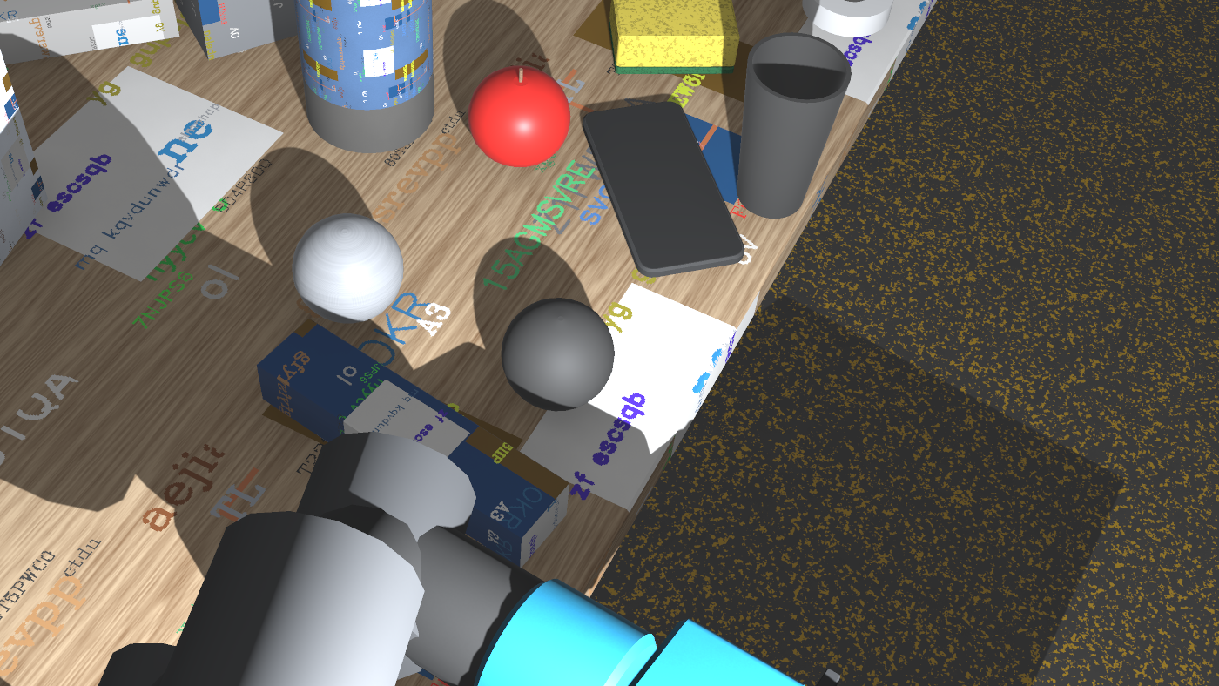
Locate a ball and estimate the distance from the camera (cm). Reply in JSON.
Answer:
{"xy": [557, 354], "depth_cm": 84.0}

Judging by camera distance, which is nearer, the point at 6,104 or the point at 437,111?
the point at 6,104

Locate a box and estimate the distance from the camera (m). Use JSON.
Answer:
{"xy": [392, 405], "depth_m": 0.839}

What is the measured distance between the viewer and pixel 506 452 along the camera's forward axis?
32.51 inches

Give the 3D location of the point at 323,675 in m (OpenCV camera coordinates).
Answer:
(-0.083, 0.097, 0.432)

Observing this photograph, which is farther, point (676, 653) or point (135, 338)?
point (135, 338)

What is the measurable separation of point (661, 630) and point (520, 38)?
2.396ft

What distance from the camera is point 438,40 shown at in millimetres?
1085

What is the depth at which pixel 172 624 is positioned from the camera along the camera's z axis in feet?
2.574

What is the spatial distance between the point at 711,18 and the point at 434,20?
206 mm

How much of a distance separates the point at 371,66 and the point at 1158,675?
3.665ft

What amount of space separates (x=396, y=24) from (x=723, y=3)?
267mm

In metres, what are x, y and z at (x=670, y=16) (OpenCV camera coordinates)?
(0.044, -0.235, 1.068)

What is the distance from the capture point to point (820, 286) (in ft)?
6.228

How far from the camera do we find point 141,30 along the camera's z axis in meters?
1.050

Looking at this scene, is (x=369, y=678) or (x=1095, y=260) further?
(x=1095, y=260)

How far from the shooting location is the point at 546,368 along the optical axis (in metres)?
0.841

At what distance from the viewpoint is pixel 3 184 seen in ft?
2.961

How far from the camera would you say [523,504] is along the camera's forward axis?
2.643 feet
